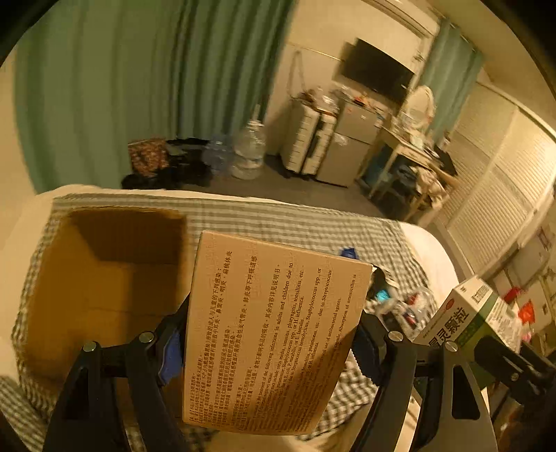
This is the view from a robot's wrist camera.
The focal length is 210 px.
Input: Determine whether the open carton located at [101, 278] is positioned at a distance of less than 20 cm from the camera. Return JSON.
Output: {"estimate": false}
Input: What's the distance from my viewpoint to the tan box located at [274, 333] in cm? Return JSON.
Output: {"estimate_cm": 8.1}
Input: For this image, is the camera closer to the point at [210, 387] or not, when compared with the point at [300, 116]? Return JSON.
Output: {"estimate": true}
